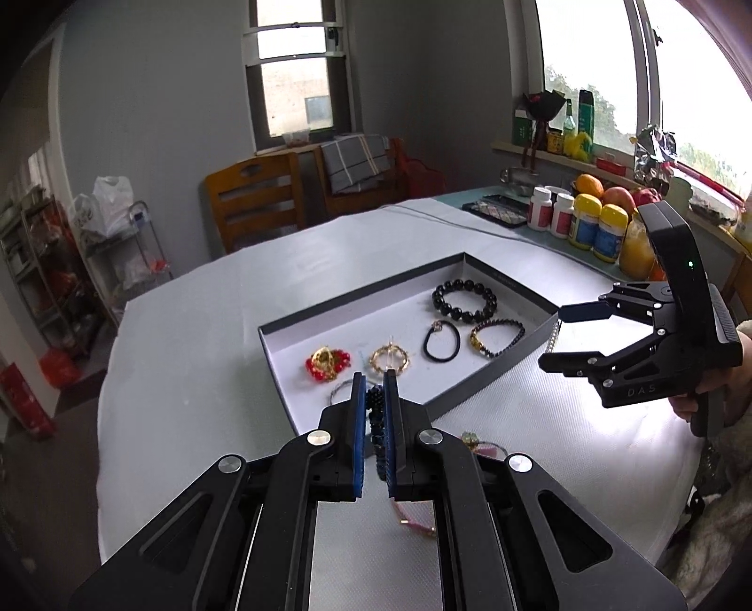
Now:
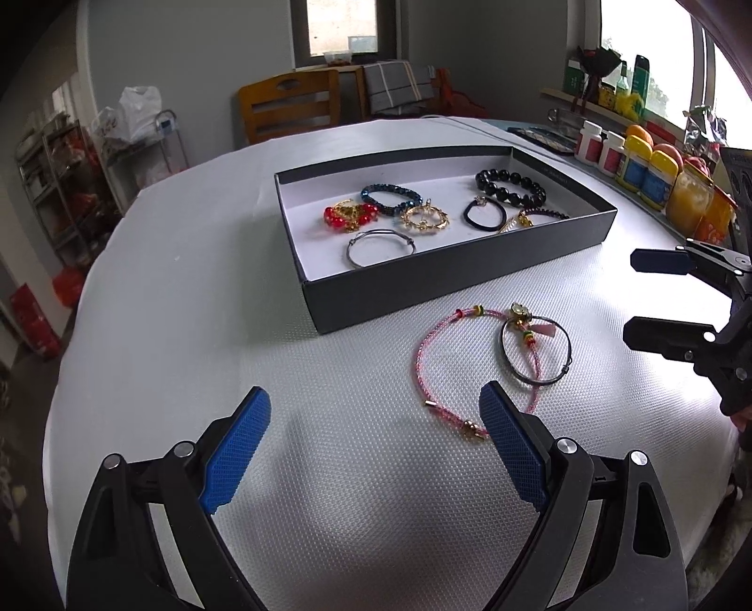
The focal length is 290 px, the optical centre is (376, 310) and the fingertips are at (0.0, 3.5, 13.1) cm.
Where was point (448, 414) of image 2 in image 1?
[418, 526]
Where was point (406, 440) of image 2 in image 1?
[393, 545]
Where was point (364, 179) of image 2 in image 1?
[335, 318]
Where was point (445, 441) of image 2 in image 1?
[420, 542]
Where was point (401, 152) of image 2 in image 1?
[364, 288]
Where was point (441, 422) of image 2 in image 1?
[414, 530]
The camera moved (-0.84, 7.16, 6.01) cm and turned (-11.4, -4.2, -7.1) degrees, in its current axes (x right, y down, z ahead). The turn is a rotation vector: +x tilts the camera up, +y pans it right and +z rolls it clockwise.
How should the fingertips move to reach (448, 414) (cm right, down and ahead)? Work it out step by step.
Match in image 1: (418, 526)
Lens distortion: too large to triangulate
Depth ≈ 12.8 cm
Right of the camera ≈ 3.4 cm
Down from the camera ≈ 4.9 cm
From the fingertips = (right, down, depth) - fingertips = (3.4, 4.9, 12.8) - (0.0, 3.5, 13.1) = (3.4, 1.4, -0.3) cm
Between the fingers? maybe
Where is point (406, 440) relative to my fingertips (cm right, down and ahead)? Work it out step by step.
Match in image 1: (393, 545)
Lens distortion: too large to triangulate
Depth ≈ 12.3 cm
Right of the camera ≈ 1.4 cm
Down from the camera ≈ 5.9 cm
From the fingertips = (right, down, depth) - fingertips = (1.4, 5.9, 12.3) - (0.0, 3.5, 13.1) = (1.4, 2.4, -0.8) cm
Between the fingers? no
